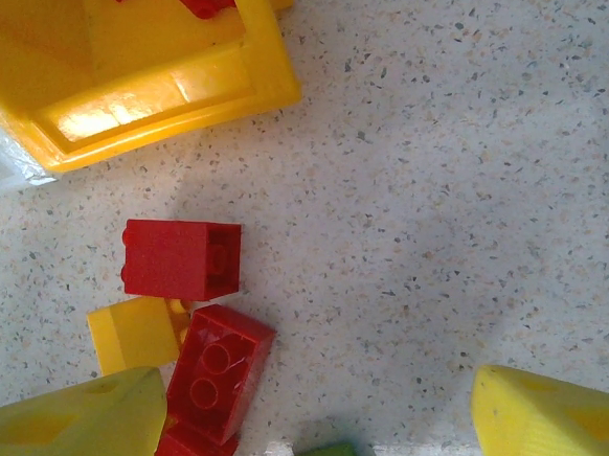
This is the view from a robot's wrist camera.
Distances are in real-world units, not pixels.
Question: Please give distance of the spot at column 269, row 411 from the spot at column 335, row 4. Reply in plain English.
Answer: The direct distance between the spot at column 269, row 411 and the spot at column 335, row 4 works out to 18.5 centimeters.

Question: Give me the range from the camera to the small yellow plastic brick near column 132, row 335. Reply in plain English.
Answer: The camera is separated from the small yellow plastic brick near column 132, row 335 by 17.5 centimeters.

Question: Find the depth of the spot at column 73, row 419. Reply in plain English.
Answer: The distance from the camera to the spot at column 73, row 419 is 6.8 centimeters.

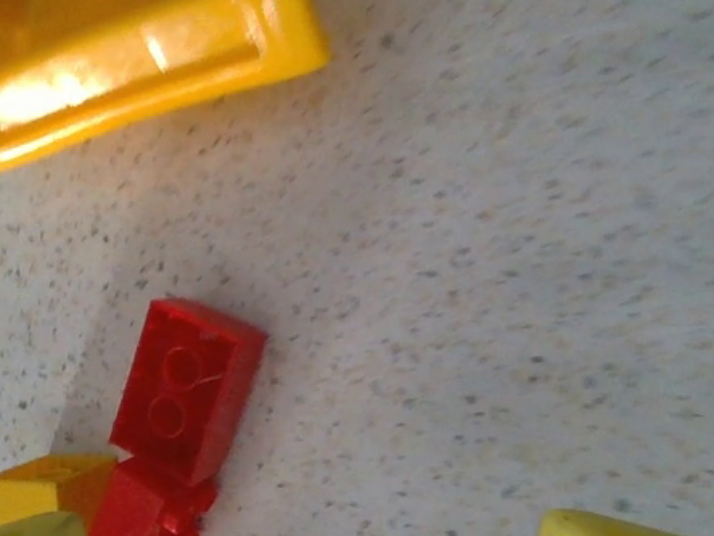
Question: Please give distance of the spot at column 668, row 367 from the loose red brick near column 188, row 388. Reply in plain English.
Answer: The direct distance between the spot at column 668, row 367 and the loose red brick near column 188, row 388 works out to 13.1 centimeters.

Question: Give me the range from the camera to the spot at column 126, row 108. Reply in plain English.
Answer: The camera is separated from the spot at column 126, row 108 by 17.4 centimeters.

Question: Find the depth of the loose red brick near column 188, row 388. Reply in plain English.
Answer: The distance from the camera to the loose red brick near column 188, row 388 is 18.0 centimeters.

